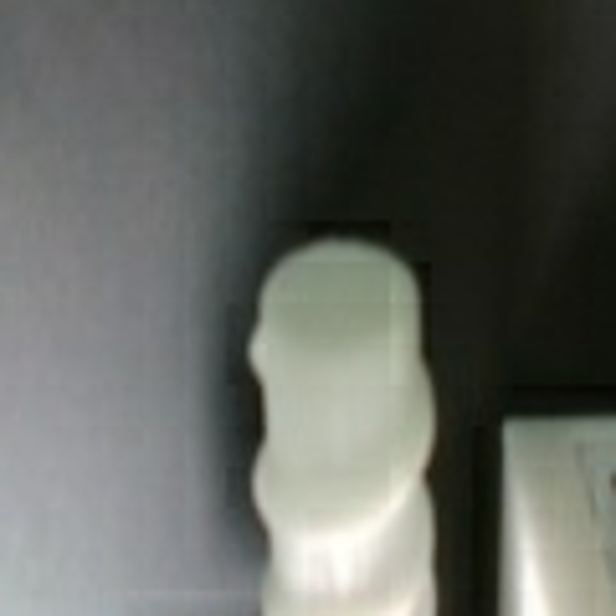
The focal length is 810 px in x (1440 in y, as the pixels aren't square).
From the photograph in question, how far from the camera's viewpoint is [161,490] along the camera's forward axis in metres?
0.086

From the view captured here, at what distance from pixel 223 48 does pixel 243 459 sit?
0.025 metres

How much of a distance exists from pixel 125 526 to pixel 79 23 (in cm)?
3.0

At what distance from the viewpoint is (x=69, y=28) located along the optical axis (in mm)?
75

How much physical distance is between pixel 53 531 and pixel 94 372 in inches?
0.48

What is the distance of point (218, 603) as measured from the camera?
0.293 feet

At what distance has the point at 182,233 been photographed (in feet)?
0.259

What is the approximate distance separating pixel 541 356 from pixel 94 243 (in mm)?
44

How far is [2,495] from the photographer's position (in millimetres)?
88

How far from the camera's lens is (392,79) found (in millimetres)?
74

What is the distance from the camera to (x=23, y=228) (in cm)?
8.0

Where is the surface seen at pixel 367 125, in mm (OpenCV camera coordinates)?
(6, -10, 75)

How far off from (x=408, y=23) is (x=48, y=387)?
42 millimetres

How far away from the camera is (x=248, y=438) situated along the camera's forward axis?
8.4 cm

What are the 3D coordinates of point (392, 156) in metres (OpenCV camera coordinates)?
(0.008, -0.008, 0.076)

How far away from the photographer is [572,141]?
0.243ft

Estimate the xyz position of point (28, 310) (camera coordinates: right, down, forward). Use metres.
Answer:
(-0.028, 0.000, 0.082)
